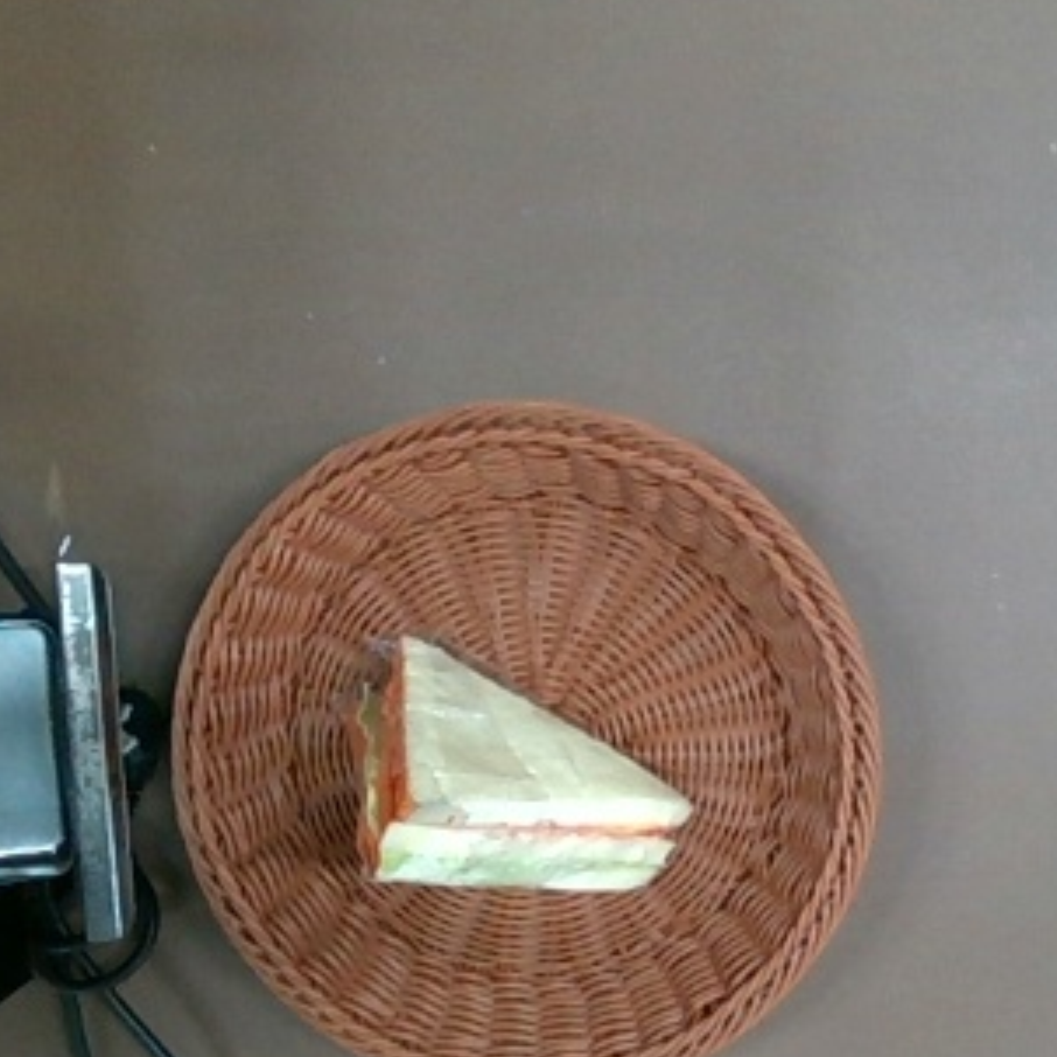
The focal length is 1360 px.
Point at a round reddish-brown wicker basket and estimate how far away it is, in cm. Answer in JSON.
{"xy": [726, 586], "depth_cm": 58.4}
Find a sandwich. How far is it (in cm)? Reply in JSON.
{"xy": [509, 785], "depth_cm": 51.5}
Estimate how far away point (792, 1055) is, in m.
0.64
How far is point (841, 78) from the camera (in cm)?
56.9
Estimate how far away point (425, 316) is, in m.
0.58
